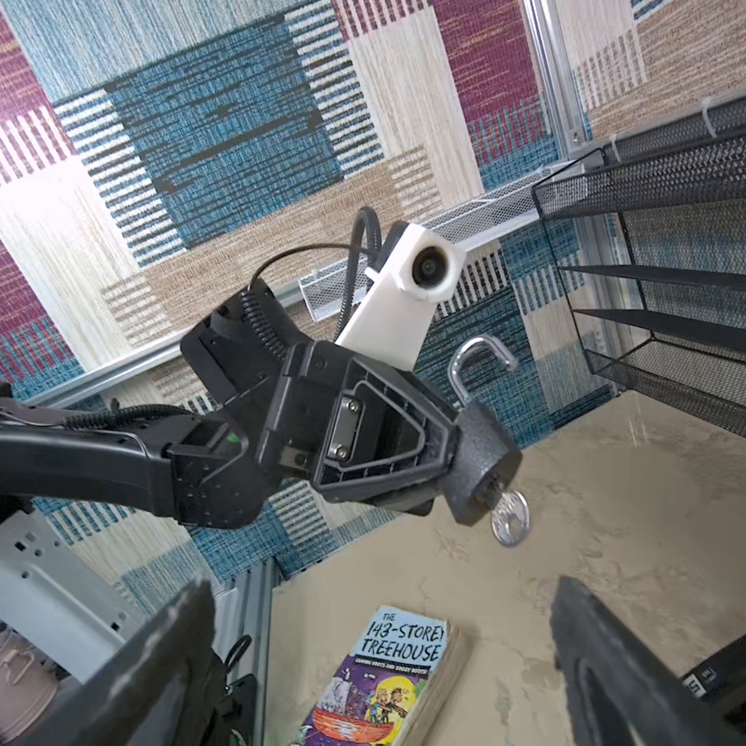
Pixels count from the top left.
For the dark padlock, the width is 21 mm.
